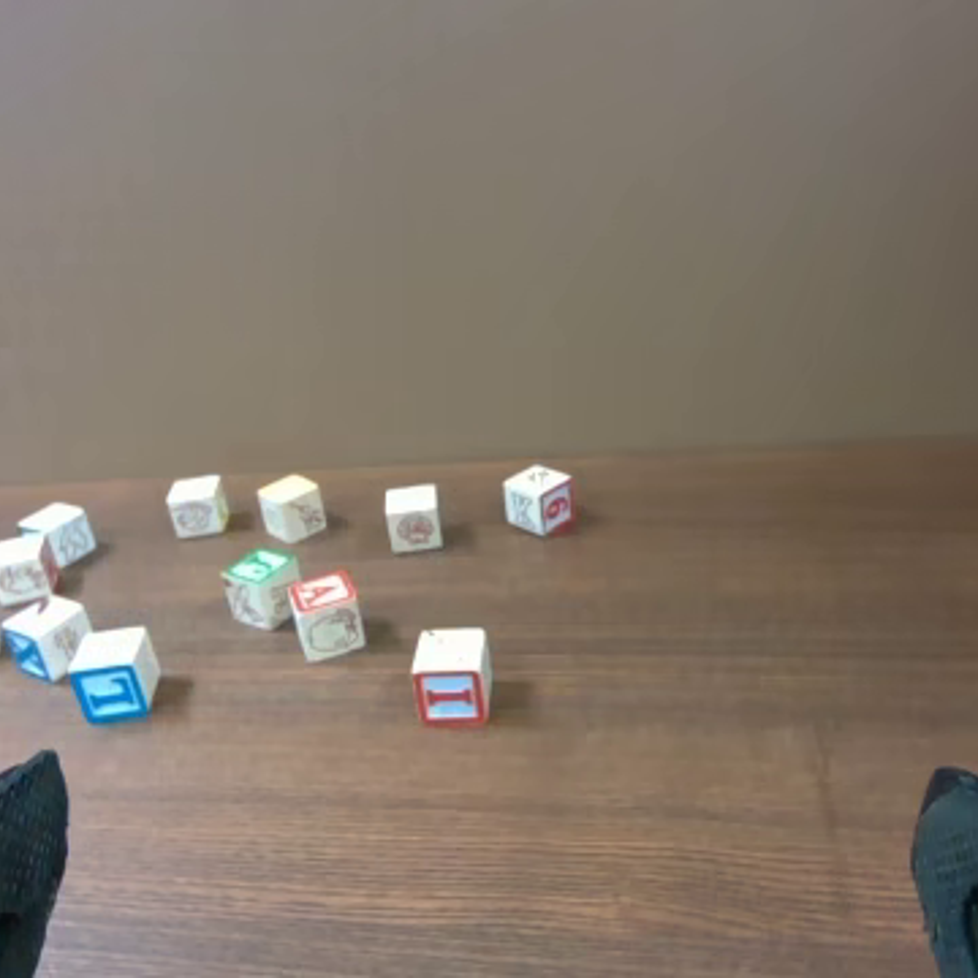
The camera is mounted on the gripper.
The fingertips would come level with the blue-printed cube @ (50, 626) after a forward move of 29.7cm.
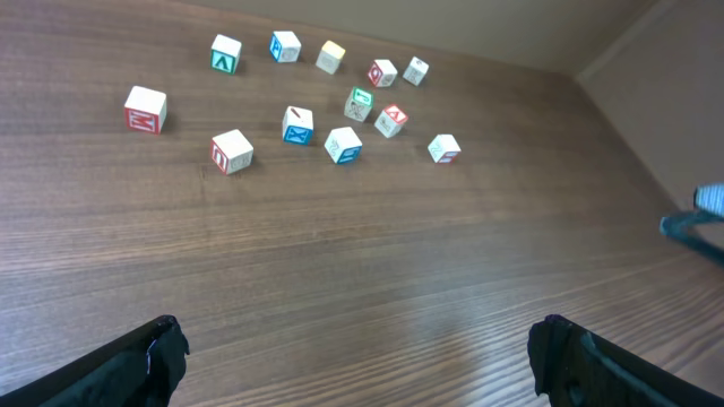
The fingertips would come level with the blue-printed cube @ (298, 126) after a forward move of 34.9cm.
